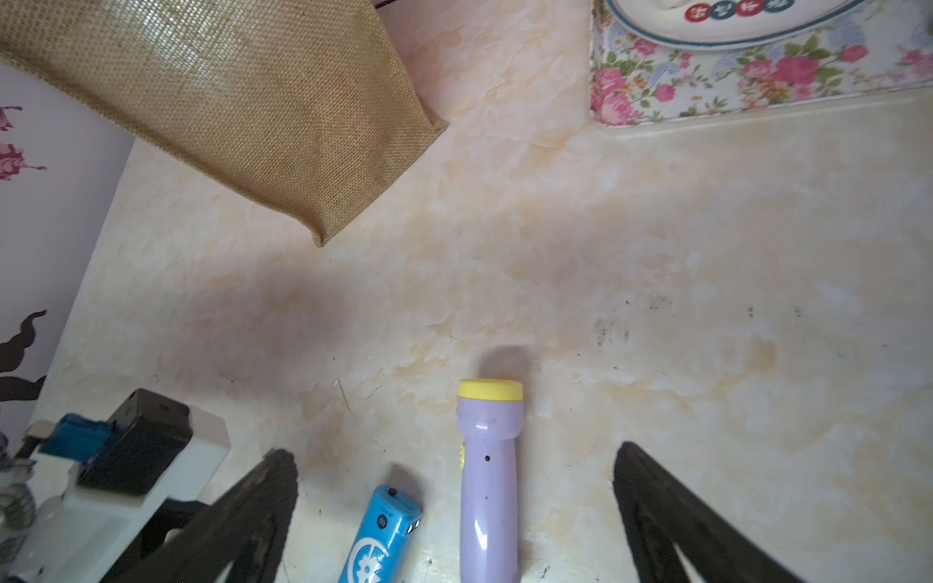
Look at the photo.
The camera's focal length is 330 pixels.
Question: Toward which side of the photo does the floral tray at 633,92 have to be moved to sit in line with the gripper?
Answer: left

Question: Looking at the image, are the gripper's fingertips to the left or to the right of the plate at 711,25?
Answer: left

Question: which way vertically in the image should the gripper go to back away from the plate at 711,25, down or up?
Answer: down

